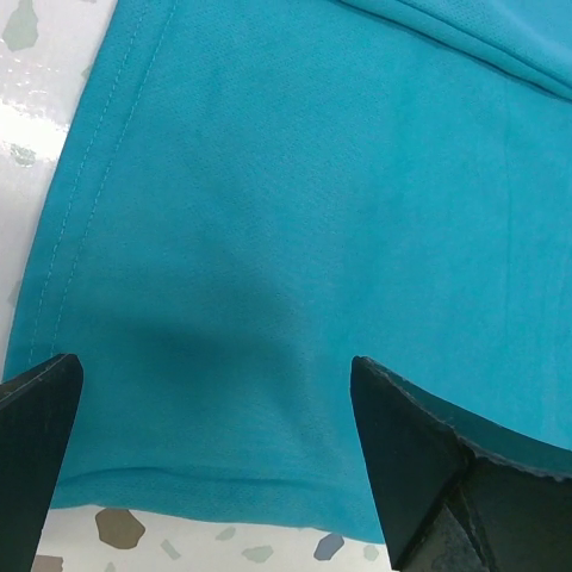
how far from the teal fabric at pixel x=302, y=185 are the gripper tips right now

Approximately 8.2 centimetres.

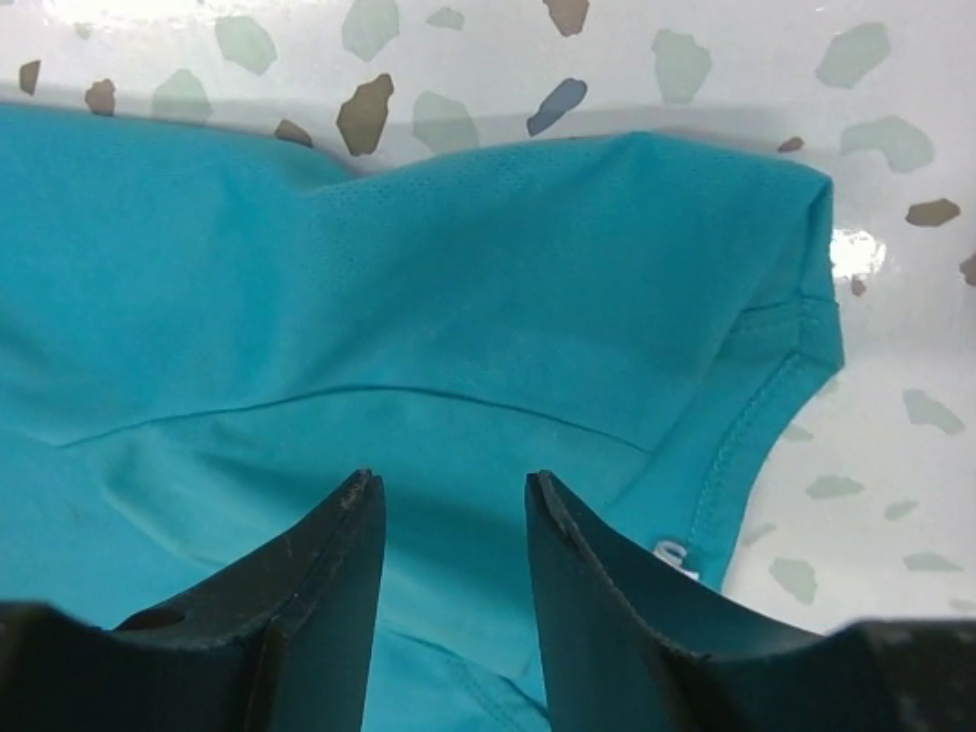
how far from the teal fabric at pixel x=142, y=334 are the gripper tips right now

Approximately 11.2 centimetres.

